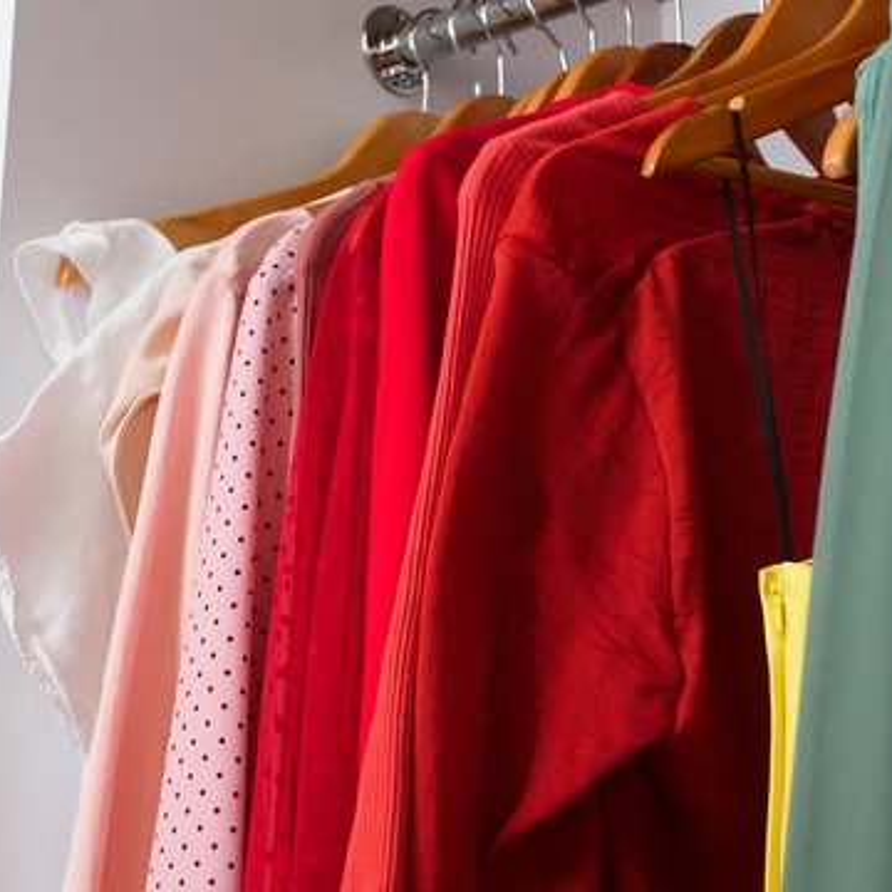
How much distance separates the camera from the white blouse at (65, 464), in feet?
4.5 ft
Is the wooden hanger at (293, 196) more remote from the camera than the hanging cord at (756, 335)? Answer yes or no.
yes
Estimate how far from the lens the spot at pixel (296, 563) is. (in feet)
3.9 ft
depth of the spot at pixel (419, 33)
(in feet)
5.5 ft
